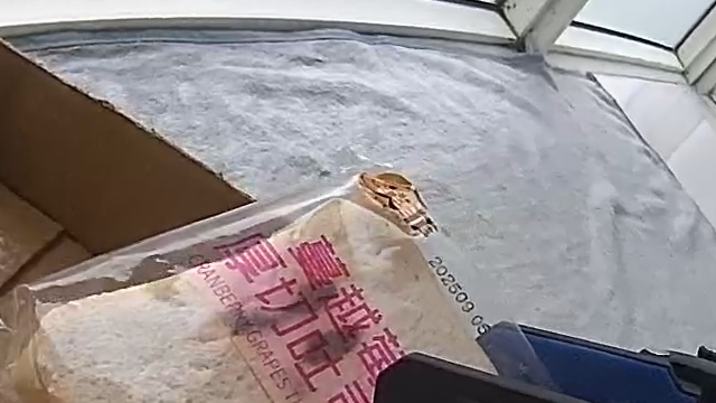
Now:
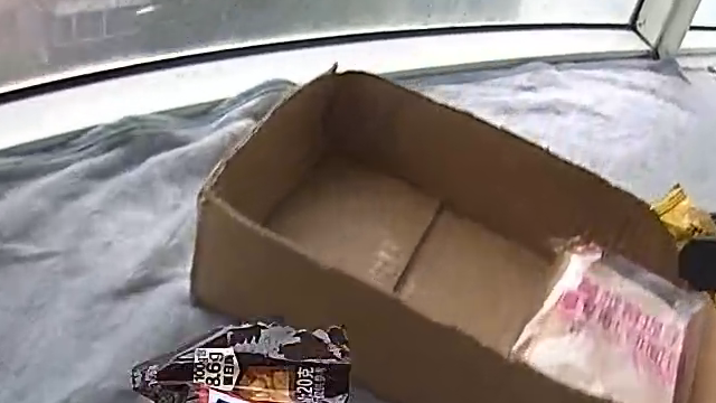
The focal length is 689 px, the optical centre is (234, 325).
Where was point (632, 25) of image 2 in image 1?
[498, 6]
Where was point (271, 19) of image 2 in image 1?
out of view
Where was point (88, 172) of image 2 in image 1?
out of view
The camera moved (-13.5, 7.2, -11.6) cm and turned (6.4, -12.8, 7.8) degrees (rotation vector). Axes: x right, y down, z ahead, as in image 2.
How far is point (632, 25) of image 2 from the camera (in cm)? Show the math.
Same point in image 1: (498, 6)
Lens distortion: too large to triangulate
Estimated depth ~ 70.2 cm
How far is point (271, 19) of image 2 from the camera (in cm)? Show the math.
Same point in image 1: out of view, so can't triangulate
Estimated depth ~ 45.7 cm
